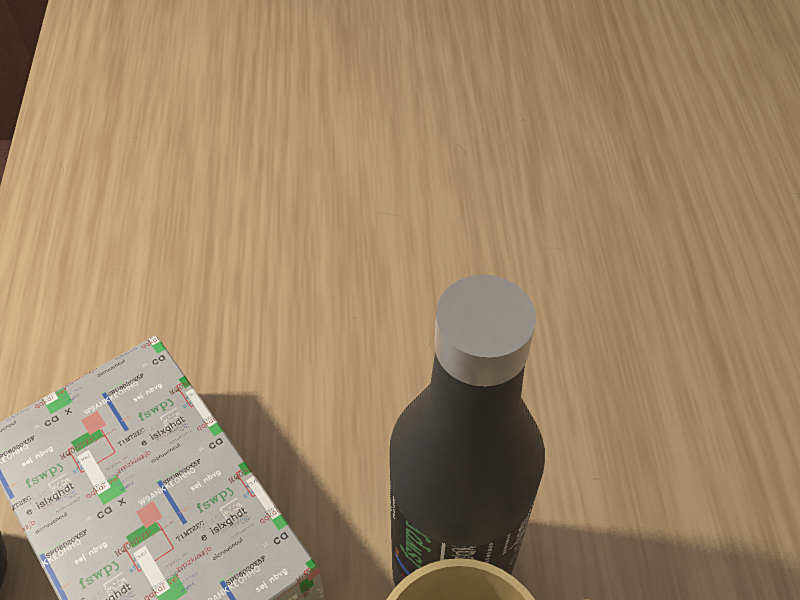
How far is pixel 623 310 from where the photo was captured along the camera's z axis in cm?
54.9

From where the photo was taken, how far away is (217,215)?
1.947 ft

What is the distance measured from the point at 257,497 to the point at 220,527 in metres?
0.021

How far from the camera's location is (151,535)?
0.402 metres

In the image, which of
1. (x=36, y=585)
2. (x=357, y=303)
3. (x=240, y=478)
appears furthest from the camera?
(x=357, y=303)

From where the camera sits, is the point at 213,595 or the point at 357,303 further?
the point at 357,303

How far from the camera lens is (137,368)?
45.2cm

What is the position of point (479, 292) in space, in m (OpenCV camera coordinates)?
(0.024, -0.002, 0.273)

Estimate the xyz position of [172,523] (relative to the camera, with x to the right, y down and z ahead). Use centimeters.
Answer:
(-10.3, 10.1, 40.5)

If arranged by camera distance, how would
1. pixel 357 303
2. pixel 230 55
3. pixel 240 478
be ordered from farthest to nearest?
pixel 230 55, pixel 357 303, pixel 240 478

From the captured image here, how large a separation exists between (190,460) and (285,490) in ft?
0.246

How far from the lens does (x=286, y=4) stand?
0.722 meters

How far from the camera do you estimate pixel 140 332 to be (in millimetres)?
540

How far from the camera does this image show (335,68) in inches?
26.66

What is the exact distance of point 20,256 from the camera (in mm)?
574

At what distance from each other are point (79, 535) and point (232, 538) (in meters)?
0.069

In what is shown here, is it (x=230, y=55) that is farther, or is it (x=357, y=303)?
(x=230, y=55)

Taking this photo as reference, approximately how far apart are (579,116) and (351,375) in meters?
0.268

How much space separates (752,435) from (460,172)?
0.254 meters

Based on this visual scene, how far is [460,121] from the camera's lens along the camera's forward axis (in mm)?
644

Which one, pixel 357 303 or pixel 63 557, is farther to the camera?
pixel 357 303

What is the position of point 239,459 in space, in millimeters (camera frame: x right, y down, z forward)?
(-76, 75, 423)

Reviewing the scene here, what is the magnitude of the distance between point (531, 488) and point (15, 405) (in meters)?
0.324
